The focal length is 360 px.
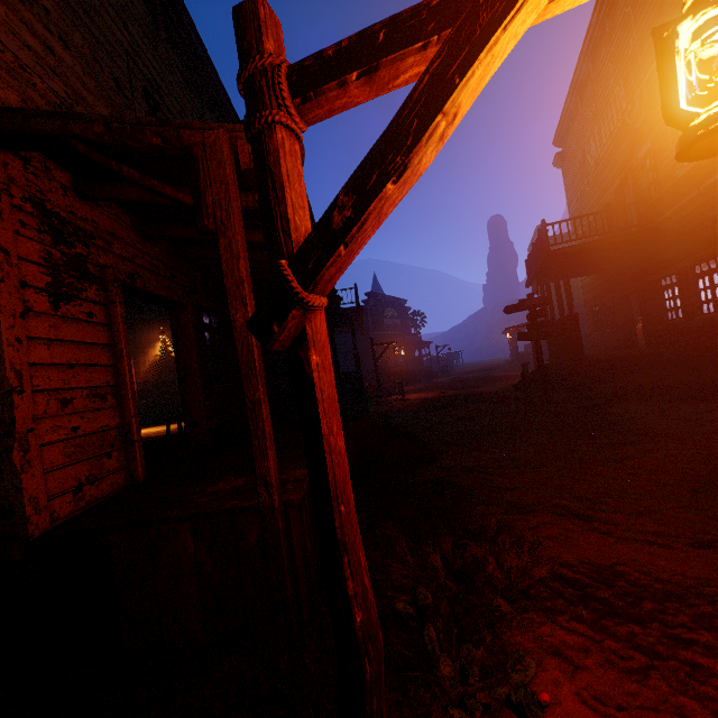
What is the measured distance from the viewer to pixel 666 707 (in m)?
1.78

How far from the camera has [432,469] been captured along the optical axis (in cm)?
612

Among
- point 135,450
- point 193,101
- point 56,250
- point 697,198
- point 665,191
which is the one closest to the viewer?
point 56,250

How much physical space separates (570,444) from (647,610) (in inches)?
171

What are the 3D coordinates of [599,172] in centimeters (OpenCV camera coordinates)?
(1015, -788, 1515)

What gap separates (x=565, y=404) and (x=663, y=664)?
30.1ft

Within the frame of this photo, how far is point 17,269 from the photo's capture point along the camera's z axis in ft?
9.16

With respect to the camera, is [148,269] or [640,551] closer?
[640,551]

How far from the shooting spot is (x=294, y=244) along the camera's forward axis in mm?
1380

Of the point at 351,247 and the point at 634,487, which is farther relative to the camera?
the point at 634,487

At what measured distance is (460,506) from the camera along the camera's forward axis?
14.7 ft

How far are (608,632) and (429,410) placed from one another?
10.9 m

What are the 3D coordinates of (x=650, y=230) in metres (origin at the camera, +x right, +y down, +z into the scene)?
(9.03, -3.99, 11.14)

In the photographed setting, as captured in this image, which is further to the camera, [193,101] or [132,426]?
[193,101]

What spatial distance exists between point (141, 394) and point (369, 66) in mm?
13796

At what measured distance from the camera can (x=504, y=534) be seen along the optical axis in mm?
2822

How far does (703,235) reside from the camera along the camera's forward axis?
29.6ft

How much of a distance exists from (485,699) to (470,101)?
260cm

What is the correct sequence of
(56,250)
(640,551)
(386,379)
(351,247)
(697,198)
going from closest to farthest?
(351,247)
(640,551)
(56,250)
(697,198)
(386,379)

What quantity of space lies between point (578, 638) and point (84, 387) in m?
4.33

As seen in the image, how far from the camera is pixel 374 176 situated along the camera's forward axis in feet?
3.77

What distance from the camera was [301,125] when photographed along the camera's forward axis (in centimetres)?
145

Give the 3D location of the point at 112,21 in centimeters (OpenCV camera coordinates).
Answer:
(-327, -448, 477)
